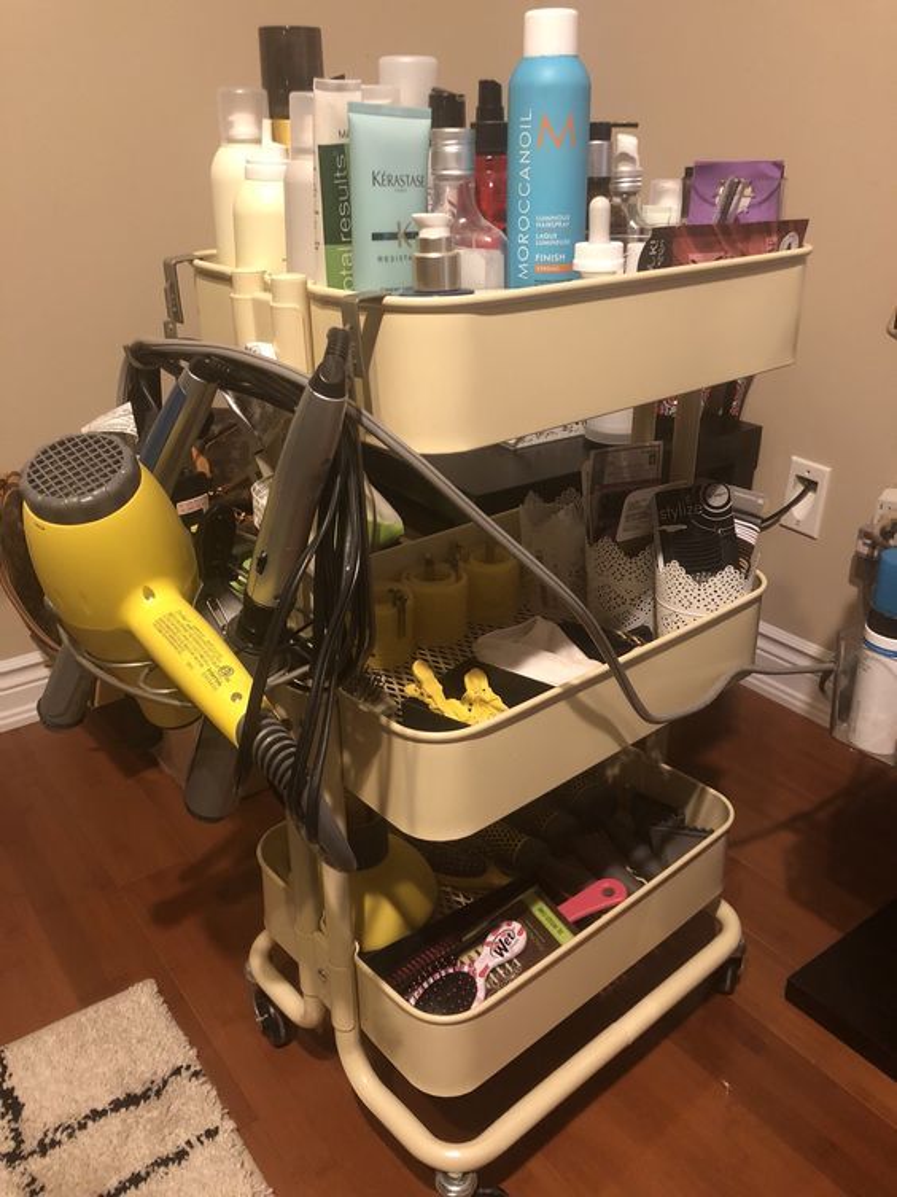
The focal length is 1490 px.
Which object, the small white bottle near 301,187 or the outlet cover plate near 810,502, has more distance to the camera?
outlet cover plate
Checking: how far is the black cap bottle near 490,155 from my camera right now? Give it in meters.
1.396
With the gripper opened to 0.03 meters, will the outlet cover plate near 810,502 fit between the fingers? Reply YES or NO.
NO
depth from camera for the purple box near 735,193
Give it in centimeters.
149.3
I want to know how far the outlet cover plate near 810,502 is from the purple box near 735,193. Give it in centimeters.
90.2
